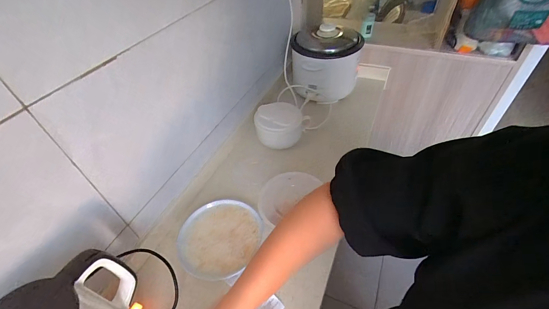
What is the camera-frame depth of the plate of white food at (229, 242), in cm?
63.9
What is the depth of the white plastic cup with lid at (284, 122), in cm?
85.5
